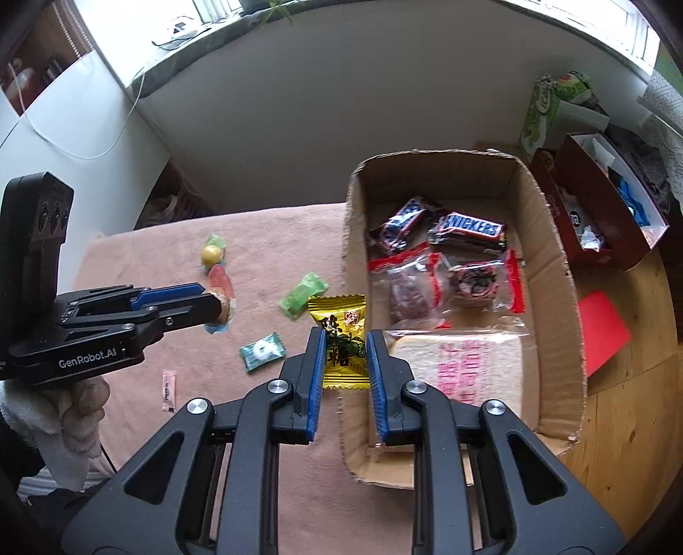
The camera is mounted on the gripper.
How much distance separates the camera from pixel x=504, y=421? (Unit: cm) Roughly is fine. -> 6cm
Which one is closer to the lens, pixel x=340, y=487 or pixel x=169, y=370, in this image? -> pixel x=340, y=487
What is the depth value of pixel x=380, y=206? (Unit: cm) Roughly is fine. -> 28cm
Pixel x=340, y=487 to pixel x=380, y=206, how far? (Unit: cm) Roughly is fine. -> 28cm
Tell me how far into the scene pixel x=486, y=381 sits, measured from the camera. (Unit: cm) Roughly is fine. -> 15cm
